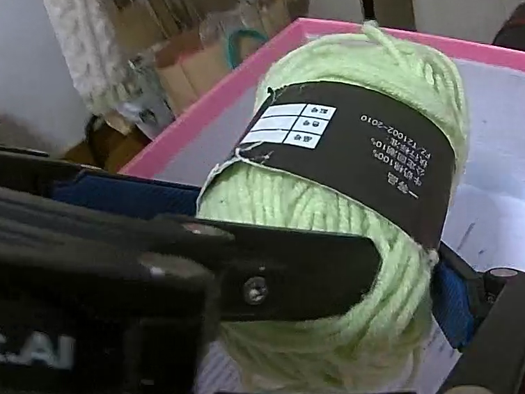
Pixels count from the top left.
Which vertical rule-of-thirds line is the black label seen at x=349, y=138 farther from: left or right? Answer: left
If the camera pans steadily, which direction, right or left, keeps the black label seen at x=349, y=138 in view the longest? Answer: right
